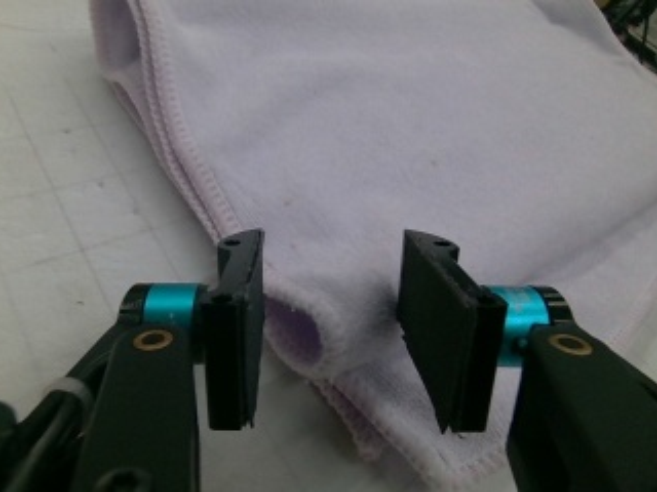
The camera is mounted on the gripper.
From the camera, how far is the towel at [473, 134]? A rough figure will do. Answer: Roughly 23 centimetres from the viewpoint.
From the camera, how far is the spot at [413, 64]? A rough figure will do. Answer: Roughly 24 centimetres from the viewpoint.
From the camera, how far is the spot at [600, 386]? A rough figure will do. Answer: Roughly 7 centimetres from the viewpoint.
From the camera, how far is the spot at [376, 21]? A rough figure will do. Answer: Roughly 24 centimetres from the viewpoint.
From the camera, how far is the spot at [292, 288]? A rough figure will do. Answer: Roughly 10 centimetres from the viewpoint.
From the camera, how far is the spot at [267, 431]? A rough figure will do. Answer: Roughly 11 centimetres from the viewpoint.
